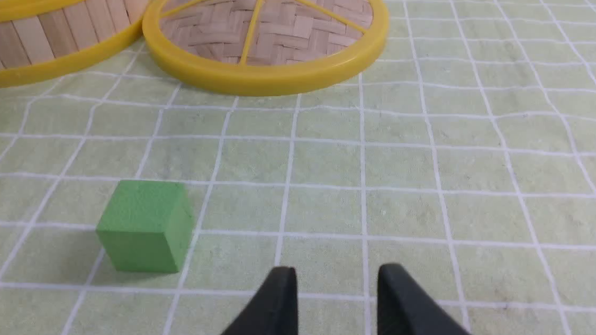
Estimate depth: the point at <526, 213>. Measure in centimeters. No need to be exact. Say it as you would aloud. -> twenty-eight centimetres
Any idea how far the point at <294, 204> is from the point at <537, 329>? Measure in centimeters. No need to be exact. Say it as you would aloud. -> fourteen centimetres
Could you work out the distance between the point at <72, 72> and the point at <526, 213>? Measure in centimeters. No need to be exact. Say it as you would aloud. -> thirty-six centimetres
